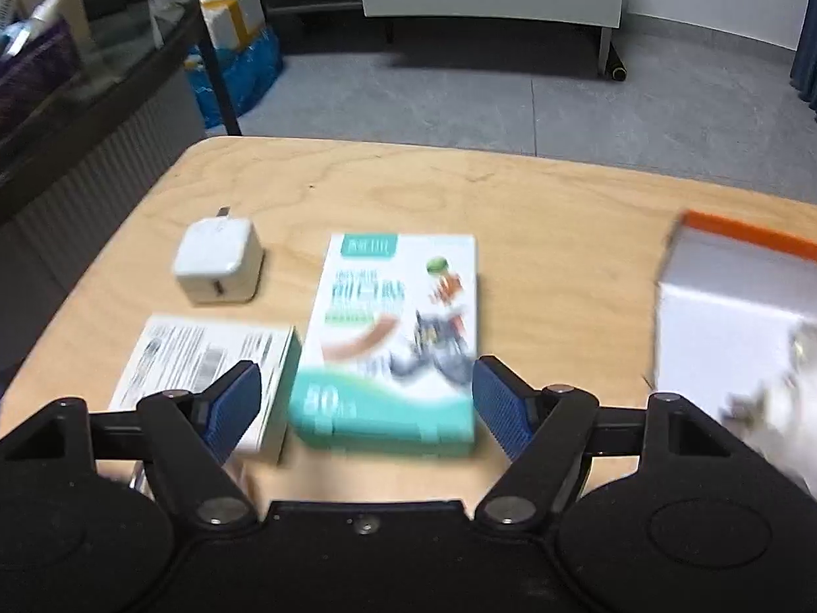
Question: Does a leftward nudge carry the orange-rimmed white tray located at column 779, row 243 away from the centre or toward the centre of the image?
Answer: Toward the centre.

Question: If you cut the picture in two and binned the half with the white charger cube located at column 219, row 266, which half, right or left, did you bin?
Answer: Left.

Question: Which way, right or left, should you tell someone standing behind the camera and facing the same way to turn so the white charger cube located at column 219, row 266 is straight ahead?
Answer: Left.

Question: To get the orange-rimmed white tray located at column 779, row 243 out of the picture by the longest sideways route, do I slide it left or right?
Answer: Left.

